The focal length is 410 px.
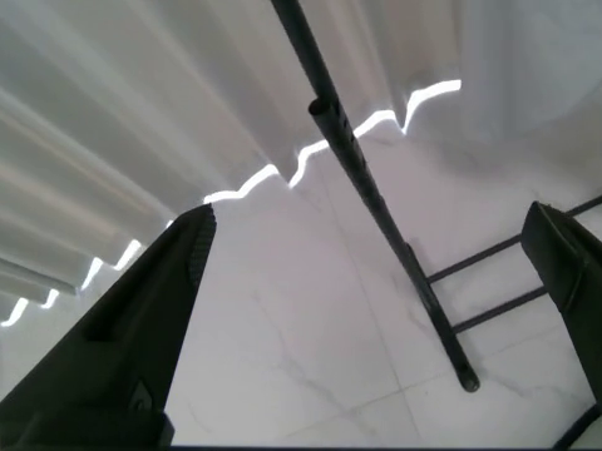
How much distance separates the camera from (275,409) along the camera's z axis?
3.479ft

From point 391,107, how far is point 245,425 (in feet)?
3.360

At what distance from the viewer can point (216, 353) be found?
3.953ft

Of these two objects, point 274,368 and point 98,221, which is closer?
point 274,368

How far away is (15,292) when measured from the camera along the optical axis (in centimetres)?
148.6

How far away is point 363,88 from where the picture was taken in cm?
123.5

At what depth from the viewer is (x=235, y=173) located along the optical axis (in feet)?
4.549

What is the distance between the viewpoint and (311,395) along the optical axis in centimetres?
103.6

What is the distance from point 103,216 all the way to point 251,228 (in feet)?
1.519

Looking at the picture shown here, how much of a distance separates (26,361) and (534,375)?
5.253ft

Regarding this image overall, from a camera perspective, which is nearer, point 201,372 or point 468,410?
point 468,410

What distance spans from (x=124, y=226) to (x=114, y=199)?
114mm

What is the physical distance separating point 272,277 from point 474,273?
0.577m

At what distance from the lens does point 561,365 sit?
83.6cm

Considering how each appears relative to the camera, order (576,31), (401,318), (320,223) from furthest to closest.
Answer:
(320,223) → (401,318) → (576,31)

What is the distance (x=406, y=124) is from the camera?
4.283 feet

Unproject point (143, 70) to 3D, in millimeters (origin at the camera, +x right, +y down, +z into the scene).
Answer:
(-384, -382, 1036)

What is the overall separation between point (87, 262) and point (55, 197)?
0.331 meters

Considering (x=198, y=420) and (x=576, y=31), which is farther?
(x=198, y=420)

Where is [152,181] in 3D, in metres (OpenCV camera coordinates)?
(-0.451, -0.136, 1.290)

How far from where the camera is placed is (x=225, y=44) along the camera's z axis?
1023 mm

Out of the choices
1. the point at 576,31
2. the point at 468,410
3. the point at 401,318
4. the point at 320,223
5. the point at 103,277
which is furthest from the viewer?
the point at 103,277

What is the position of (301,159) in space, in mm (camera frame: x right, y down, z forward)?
(6, -222, 1382)
